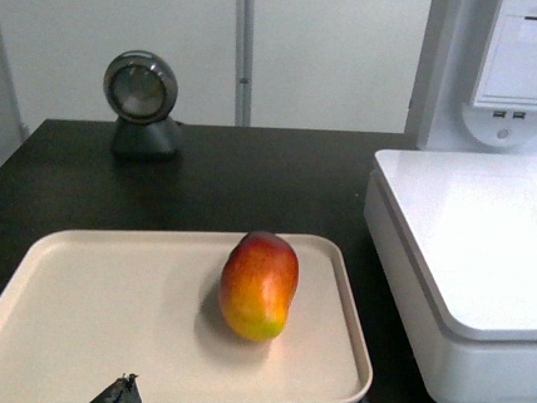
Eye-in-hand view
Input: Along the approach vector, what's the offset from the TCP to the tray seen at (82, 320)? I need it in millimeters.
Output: That'd be 266mm.
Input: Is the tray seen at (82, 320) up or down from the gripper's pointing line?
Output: Shift down.
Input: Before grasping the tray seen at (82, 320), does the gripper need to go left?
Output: yes
